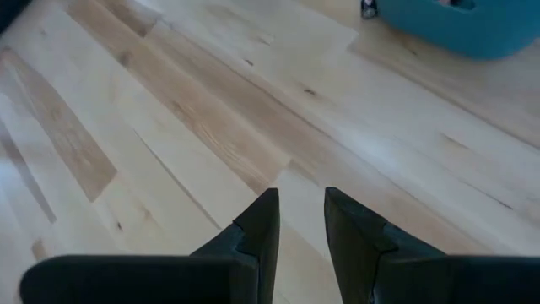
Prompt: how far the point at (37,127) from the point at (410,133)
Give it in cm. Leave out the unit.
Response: 45.4

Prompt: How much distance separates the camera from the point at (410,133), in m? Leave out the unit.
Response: 0.215

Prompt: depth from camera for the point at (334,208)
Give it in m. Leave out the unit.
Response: 0.087

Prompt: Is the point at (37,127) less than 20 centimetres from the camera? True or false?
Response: false

